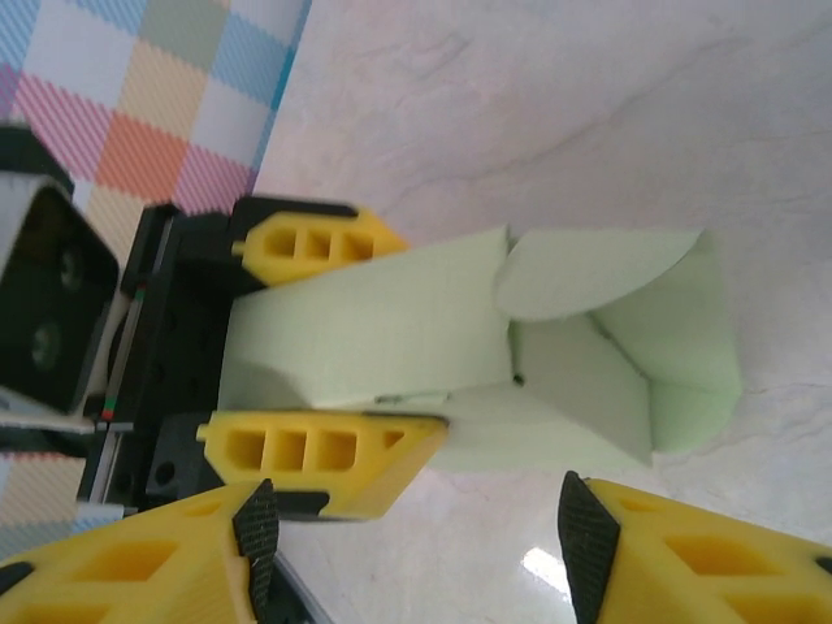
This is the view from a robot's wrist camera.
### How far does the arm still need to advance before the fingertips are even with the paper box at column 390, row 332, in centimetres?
Moving straight along its axis, the tool tip reaches the level of the paper box at column 390, row 332 after 4.8 centimetres.

